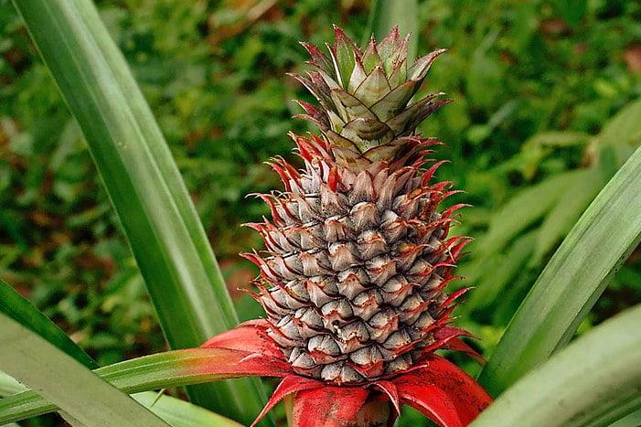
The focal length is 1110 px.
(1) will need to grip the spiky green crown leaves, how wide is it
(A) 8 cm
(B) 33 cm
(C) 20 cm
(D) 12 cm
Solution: A
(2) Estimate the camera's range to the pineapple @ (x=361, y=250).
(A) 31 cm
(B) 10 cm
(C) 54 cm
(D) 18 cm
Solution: C
